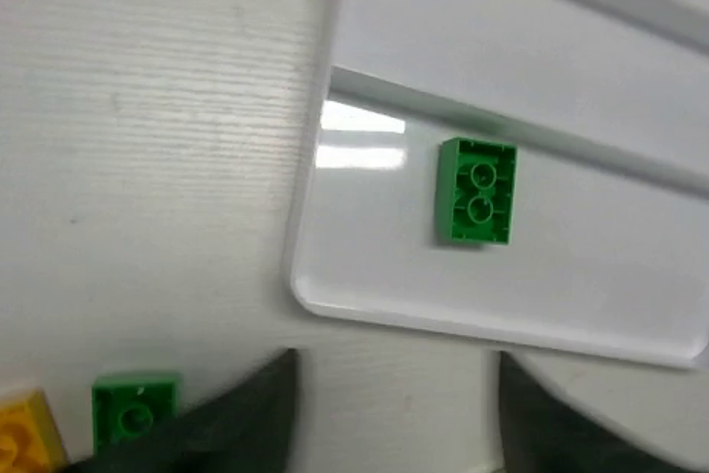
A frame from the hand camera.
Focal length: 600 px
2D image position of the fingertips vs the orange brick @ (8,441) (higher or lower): higher
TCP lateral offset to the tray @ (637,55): 12.5 cm to the right
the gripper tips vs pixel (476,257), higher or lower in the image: lower
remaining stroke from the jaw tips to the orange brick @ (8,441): 1.9 cm
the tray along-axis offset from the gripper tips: 22.9 cm
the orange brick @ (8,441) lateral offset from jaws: 15.3 cm to the left
